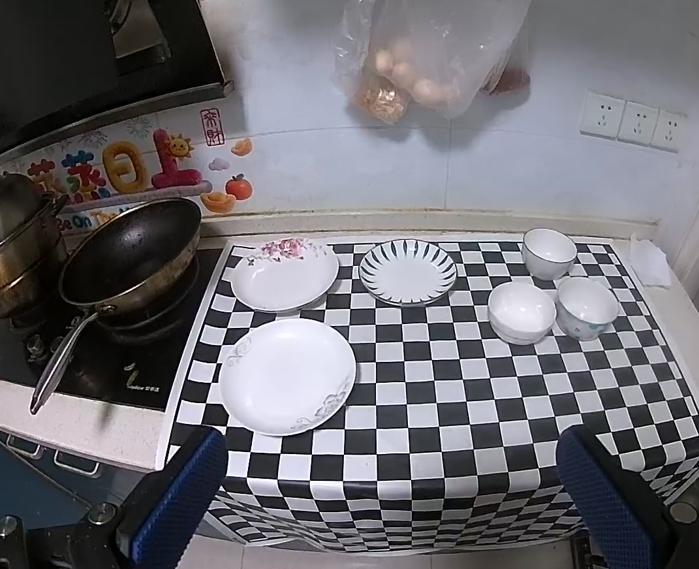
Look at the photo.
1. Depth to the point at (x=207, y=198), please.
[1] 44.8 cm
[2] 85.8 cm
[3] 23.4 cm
[2] 85.8 cm
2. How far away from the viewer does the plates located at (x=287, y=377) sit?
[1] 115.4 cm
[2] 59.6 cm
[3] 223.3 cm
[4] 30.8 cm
[2] 59.6 cm
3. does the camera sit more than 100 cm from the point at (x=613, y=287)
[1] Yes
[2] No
[2] No
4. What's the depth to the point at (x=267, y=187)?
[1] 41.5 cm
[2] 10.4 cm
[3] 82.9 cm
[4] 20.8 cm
[3] 82.9 cm
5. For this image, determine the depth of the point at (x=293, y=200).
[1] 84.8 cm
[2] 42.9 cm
[1] 84.8 cm
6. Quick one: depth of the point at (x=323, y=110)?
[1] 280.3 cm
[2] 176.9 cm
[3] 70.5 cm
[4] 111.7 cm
[3] 70.5 cm
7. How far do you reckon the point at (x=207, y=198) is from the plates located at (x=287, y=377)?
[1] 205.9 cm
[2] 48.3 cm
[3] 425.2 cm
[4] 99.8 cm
[2] 48.3 cm
